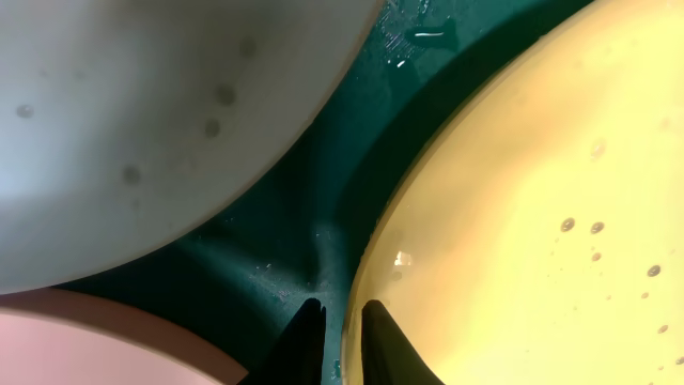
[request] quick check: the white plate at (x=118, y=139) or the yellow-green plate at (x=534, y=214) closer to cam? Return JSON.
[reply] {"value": "white plate"}
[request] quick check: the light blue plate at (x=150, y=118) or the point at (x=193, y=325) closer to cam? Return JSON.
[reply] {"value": "light blue plate at (x=150, y=118)"}
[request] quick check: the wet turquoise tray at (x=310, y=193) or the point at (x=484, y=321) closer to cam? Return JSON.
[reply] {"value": "wet turquoise tray at (x=310, y=193)"}
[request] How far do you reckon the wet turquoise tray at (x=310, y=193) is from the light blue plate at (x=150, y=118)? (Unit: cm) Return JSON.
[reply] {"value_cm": 4.1}
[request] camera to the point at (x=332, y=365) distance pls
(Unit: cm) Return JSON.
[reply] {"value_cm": 11.6}
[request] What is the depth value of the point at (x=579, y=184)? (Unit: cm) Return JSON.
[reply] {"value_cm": 9.5}
